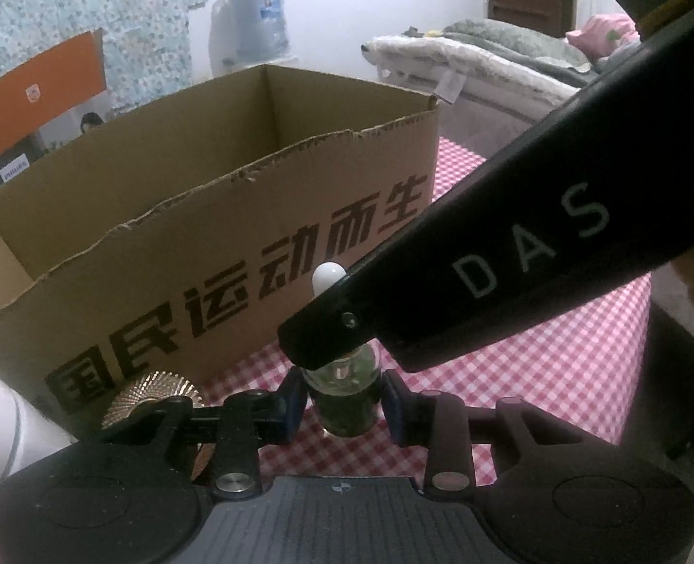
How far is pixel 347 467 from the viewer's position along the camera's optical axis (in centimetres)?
15.5

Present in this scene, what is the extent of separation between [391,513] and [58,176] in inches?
13.32

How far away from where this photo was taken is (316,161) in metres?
0.152

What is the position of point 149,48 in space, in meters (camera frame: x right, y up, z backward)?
(-0.888, 1.067, -1.225)

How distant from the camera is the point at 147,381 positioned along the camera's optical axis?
5.65 inches

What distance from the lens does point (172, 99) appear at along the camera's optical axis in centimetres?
26.8

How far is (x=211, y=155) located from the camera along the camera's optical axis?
32.3 cm

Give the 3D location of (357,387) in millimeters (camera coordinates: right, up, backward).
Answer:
(4, -35, -119)

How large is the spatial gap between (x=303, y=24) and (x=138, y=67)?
891 mm

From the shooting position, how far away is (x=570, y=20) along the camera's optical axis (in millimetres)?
1715

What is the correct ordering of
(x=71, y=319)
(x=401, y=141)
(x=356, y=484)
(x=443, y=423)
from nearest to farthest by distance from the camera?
(x=356, y=484)
(x=443, y=423)
(x=71, y=319)
(x=401, y=141)

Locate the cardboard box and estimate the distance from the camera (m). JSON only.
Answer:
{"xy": [225, 282], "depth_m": 0.159}

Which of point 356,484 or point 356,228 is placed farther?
point 356,228

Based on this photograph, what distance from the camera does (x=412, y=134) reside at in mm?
180

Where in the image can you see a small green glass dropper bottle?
(345, 399)

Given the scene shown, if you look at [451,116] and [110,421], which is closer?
[110,421]

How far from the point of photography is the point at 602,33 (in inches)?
26.10

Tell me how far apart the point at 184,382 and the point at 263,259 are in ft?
0.220

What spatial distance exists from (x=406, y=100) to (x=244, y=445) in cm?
20.1
